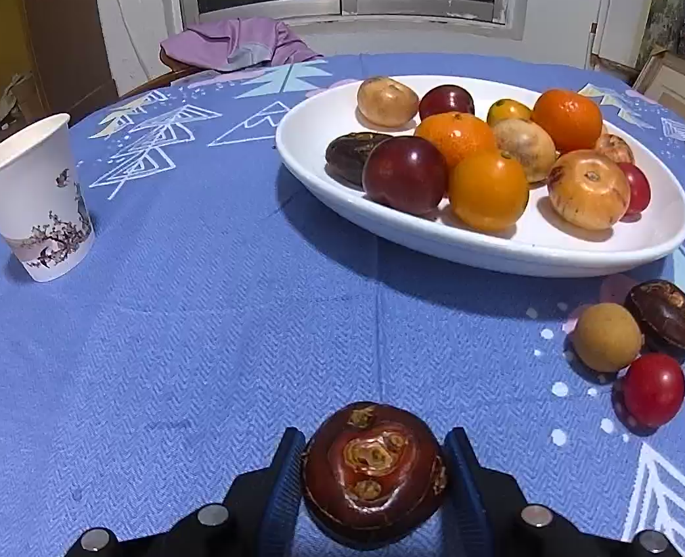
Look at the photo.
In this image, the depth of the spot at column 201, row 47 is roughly 89 cm.
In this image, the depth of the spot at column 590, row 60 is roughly 116 cm.
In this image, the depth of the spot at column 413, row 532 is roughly 10 cm.
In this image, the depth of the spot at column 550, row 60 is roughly 118 cm.
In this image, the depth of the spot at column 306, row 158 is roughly 22 cm.
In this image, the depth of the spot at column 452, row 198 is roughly 18 cm.
